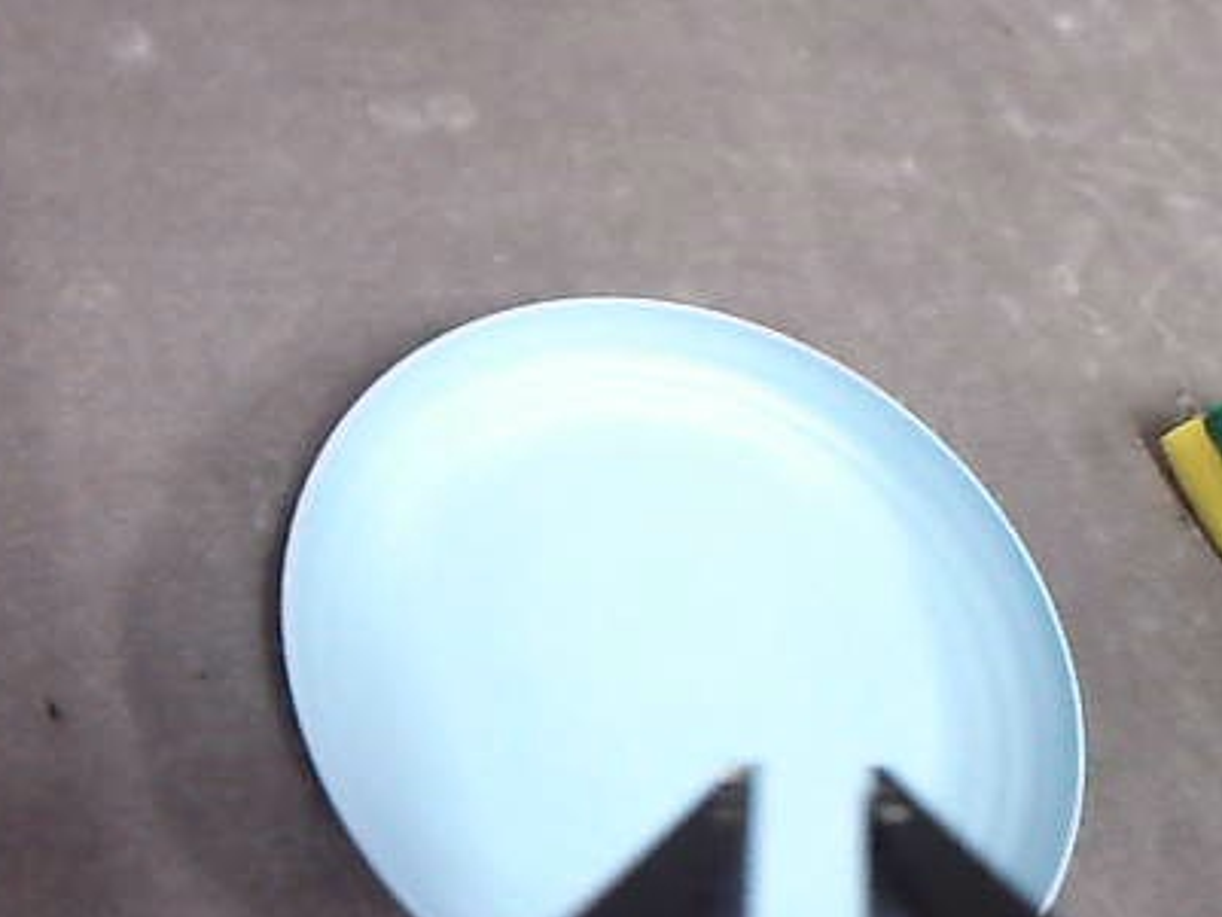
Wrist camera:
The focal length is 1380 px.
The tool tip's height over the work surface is 17.8 centimetres.
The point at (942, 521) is 1.7 centimetres above the work surface.
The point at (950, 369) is 0.0 centimetres above the work surface.
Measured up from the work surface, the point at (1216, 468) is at 1.7 centimetres.
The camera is 29.0 centimetres above the work surface.
